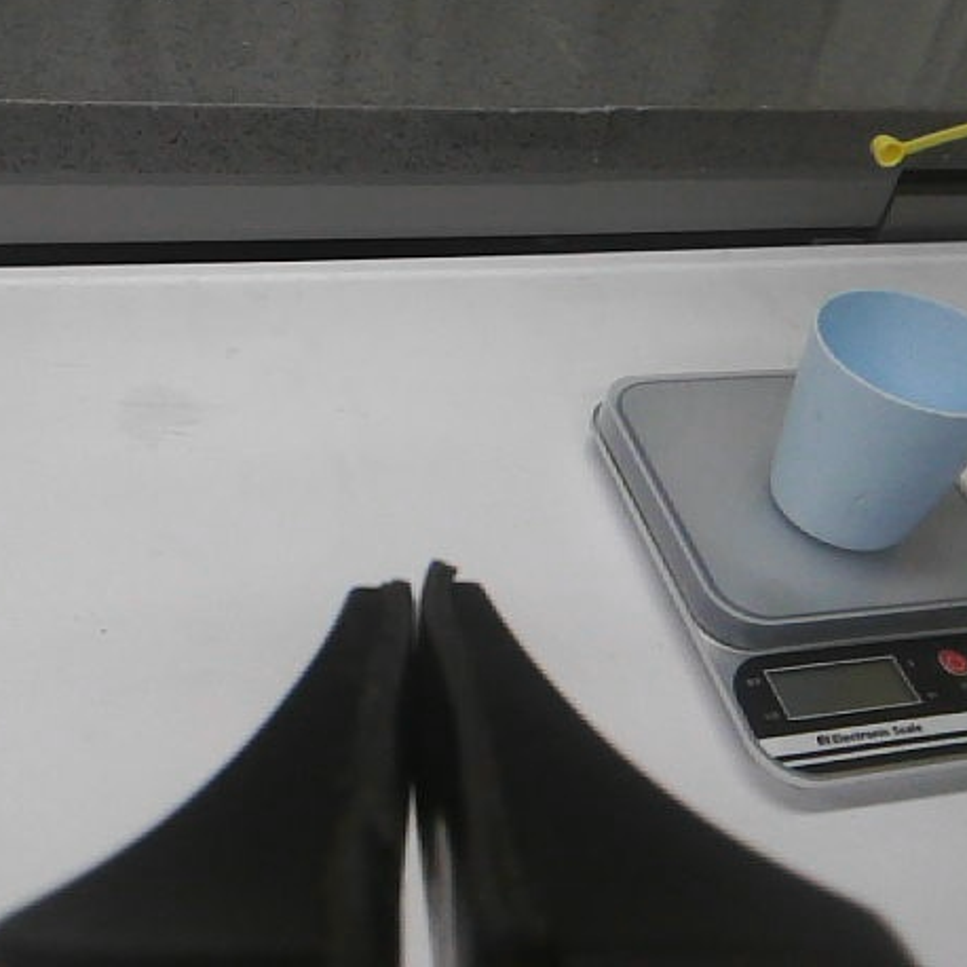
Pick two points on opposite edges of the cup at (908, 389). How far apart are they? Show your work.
Real size ≈ 9.9 cm
Edges: (851, 547), (940, 303)
Size in pixels = √((940 − 851)² + (547 − 303)²) = 260 px
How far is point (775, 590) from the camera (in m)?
0.396
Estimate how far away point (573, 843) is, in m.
0.064
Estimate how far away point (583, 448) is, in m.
0.493
